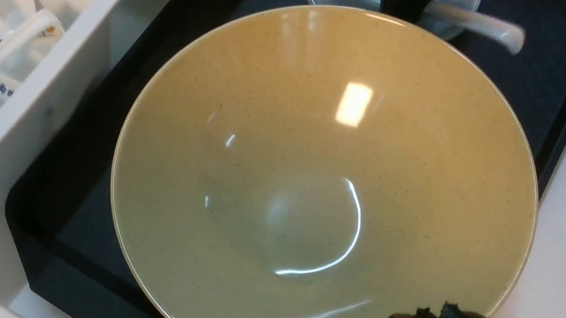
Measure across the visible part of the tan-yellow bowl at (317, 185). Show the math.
Actual span ≈ 21.7 cm
Opposite edges: (143, 291), (497, 89)
Span in the image = √((497 − 143)² + (291 − 89)²) = 408 px
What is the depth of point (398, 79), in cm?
34.3
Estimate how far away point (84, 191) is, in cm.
39.2
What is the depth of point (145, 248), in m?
0.293
